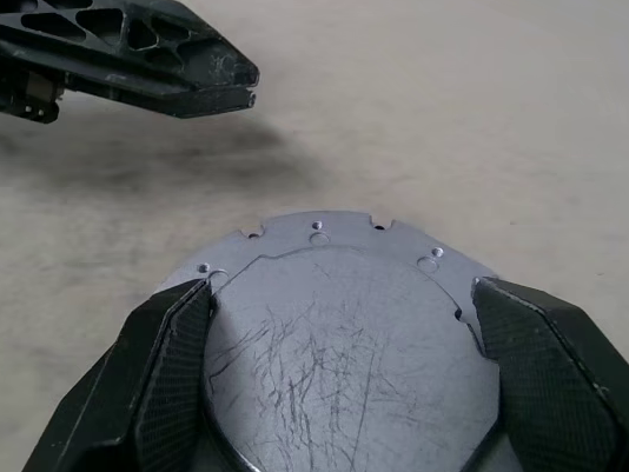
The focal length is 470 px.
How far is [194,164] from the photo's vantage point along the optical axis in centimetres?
17.5

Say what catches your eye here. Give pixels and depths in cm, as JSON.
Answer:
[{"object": "wider flange", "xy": [317, 228], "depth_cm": 12.0}, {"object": "lid", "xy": [345, 361], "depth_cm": 9.1}]

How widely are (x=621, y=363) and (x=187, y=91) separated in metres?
0.123

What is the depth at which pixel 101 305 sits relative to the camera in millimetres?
129

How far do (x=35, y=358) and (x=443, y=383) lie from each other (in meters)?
0.101

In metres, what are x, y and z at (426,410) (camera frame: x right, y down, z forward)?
(0.020, 0.031, 0.084)

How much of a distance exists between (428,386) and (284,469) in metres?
0.031

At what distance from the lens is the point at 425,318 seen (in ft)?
0.326

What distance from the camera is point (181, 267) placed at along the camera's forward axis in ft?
0.364

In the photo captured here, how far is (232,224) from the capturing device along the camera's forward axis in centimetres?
15.3

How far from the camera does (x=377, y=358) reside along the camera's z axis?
9.2cm

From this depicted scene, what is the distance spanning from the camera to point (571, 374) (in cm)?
6.8

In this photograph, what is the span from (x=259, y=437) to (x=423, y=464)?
0.028 metres

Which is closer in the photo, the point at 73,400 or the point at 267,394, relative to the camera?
the point at 73,400

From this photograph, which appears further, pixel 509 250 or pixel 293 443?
pixel 509 250

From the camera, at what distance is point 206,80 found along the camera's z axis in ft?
0.445

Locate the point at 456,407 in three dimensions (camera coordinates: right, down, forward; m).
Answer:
(0.026, 0.031, 0.085)

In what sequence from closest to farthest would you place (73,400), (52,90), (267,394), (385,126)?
1. (73,400)
2. (267,394)
3. (52,90)
4. (385,126)
